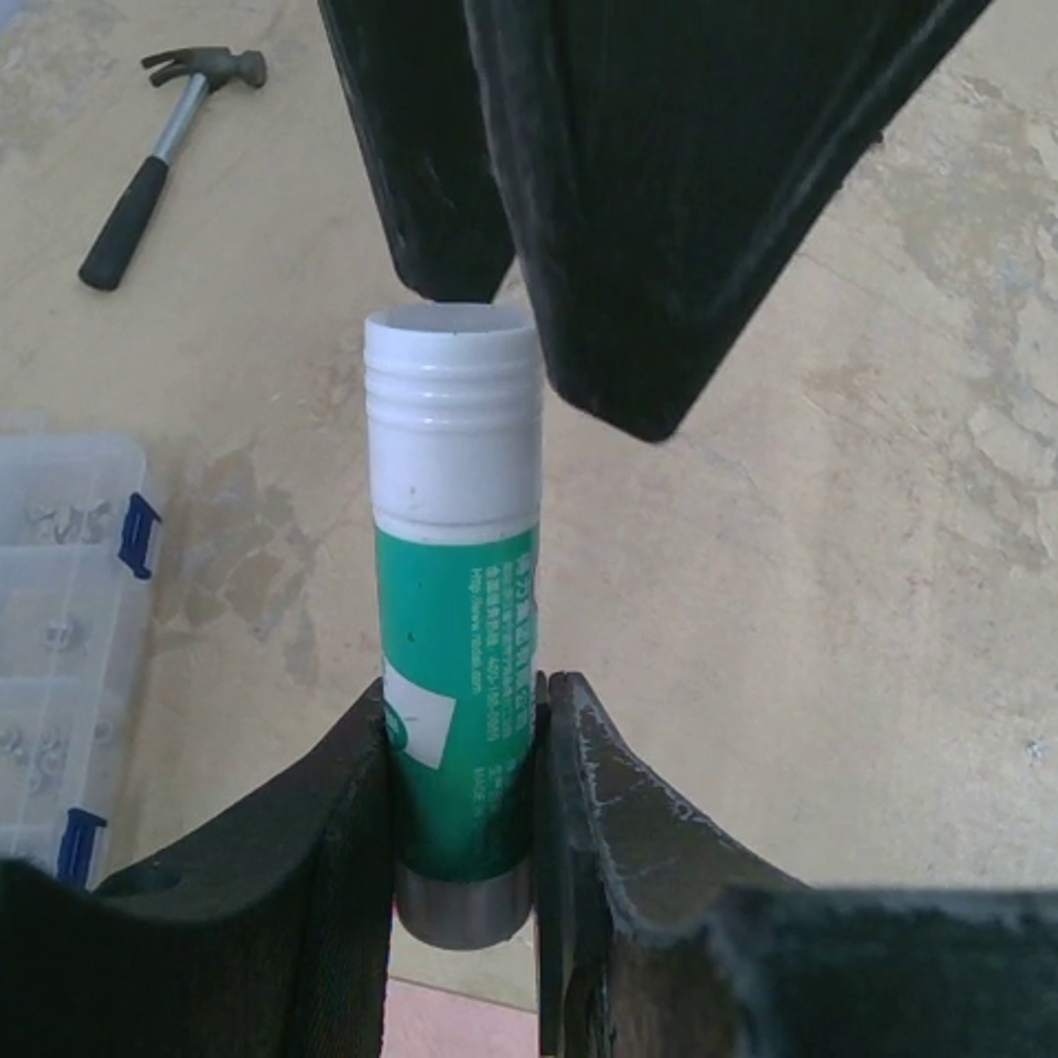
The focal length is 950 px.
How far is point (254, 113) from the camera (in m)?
0.516
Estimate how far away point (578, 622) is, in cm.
37.4
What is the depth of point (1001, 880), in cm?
32.4
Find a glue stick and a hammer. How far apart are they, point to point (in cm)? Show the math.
Glue stick: pixel (455, 362), depth ≈ 9.4 cm
Hammer: pixel (208, 65), depth ≈ 51.8 cm
Difference across the image ≈ 29.8 cm
Depth difference = 51.8 - 9.4 = 42.4 cm
Straight-line distance = sqrt(difference across the image^2 + depth difference^2) = sqrt(29.8^2 + 42.4^2) = 51.8 cm
